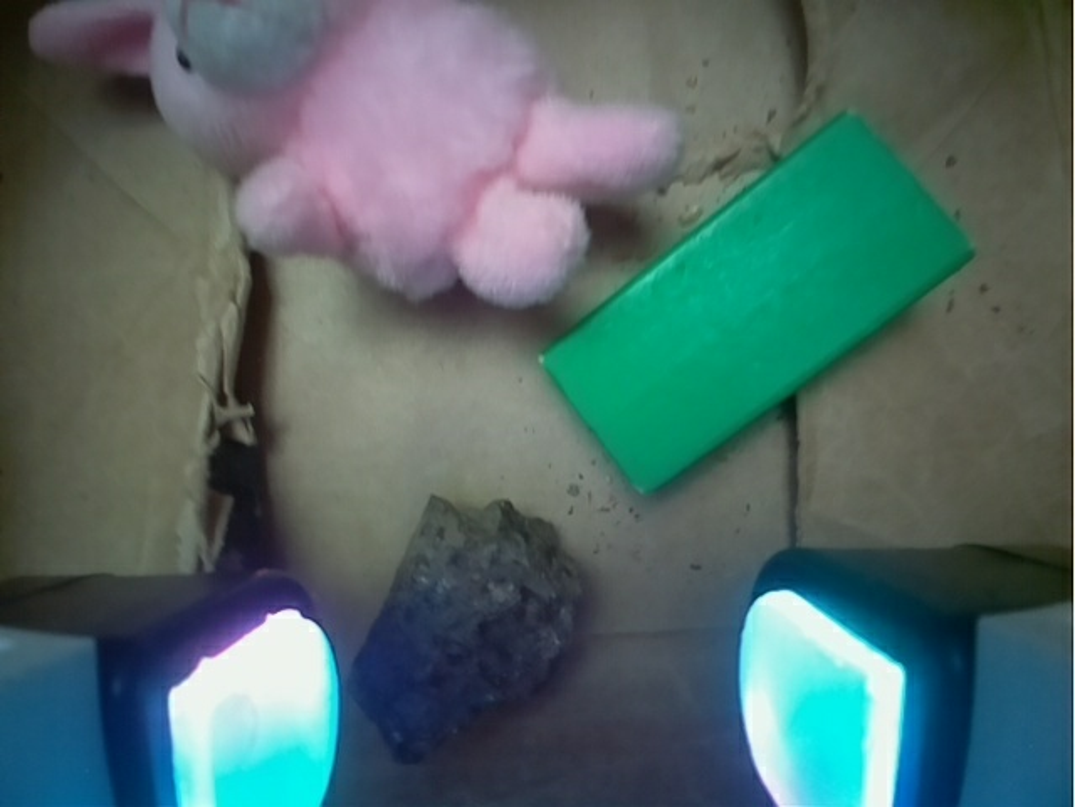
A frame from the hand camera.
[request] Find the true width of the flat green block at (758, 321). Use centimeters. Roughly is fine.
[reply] approx. 3 centimeters
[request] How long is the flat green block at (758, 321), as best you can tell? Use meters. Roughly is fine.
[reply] approx. 0.06 meters
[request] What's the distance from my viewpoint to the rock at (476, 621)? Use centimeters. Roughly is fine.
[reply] approx. 8 centimeters
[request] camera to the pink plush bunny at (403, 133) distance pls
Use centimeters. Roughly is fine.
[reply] approx. 7 centimeters
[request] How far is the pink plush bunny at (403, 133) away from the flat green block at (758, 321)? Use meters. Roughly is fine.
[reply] approx. 0.06 meters
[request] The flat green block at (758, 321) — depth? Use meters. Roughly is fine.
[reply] approx. 0.08 meters
